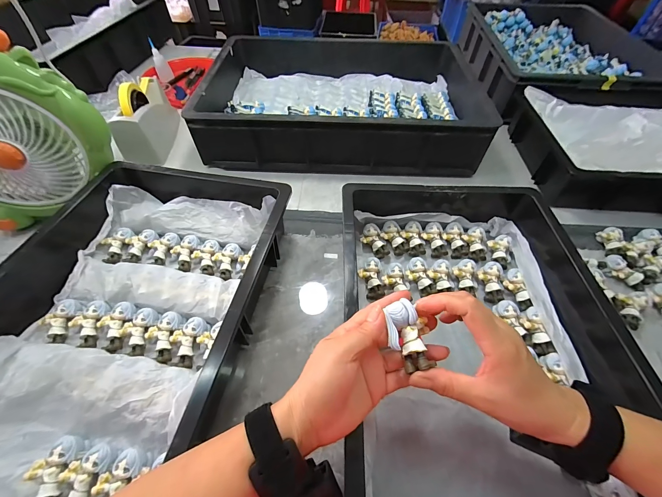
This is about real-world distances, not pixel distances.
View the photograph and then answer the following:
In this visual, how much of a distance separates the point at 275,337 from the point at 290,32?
84.35 inches

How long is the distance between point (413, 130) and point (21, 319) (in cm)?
65.0

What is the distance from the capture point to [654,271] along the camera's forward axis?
1.394ft

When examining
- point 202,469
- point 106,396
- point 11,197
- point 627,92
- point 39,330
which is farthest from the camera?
point 627,92

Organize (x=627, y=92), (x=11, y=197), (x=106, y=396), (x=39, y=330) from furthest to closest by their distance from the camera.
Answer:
(x=627, y=92)
(x=11, y=197)
(x=39, y=330)
(x=106, y=396)

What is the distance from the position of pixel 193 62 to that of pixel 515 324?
102.4 centimetres

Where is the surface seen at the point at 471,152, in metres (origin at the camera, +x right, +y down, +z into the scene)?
(0.273, -0.188, 0.559)

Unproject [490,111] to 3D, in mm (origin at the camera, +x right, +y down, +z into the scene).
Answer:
(293, -252, 528)

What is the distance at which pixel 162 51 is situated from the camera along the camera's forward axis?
807 mm

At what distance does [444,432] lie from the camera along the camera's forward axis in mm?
326

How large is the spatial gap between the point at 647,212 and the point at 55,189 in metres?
0.996

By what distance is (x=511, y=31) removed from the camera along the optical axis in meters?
0.873

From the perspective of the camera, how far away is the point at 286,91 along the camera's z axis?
723 millimetres

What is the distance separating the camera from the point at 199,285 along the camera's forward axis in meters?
0.394

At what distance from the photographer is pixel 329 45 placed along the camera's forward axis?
0.743 metres

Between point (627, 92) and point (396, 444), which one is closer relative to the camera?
point (396, 444)

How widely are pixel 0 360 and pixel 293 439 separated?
364mm

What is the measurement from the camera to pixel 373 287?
0.419m

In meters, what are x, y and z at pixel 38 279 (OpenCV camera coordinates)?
(-0.397, 0.042, 0.389)

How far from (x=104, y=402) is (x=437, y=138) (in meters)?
0.617

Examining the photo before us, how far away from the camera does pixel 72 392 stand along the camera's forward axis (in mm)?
316

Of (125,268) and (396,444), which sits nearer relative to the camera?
(396,444)

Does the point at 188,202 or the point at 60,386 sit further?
the point at 188,202
